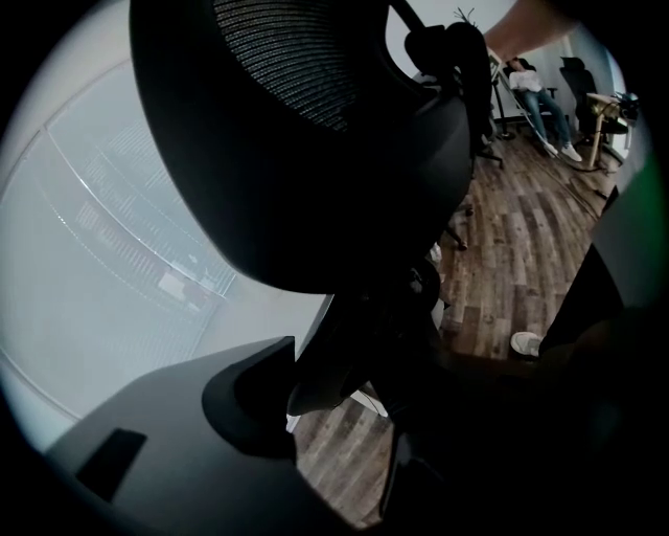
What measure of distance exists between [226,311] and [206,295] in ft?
0.402

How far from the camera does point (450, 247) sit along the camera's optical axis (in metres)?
1.075

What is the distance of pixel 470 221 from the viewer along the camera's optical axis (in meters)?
1.052

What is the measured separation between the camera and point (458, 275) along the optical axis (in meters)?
0.939

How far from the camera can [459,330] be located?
774 mm

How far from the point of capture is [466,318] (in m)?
0.778

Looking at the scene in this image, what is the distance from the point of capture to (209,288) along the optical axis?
2.051 feet

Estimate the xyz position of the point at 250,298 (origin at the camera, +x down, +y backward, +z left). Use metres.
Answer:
(0.146, -0.638, 0.366)

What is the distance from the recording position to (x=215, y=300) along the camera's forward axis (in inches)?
25.37

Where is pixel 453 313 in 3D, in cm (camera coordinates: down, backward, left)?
(30.8, -84.8, -76.4)

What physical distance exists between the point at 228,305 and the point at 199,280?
0.591 ft

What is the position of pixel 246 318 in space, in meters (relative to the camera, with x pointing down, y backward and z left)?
(0.223, -0.593, 0.367)

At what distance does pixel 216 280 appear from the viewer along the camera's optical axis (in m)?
0.649

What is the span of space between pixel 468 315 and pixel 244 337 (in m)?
1.214

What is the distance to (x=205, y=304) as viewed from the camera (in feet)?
2.001
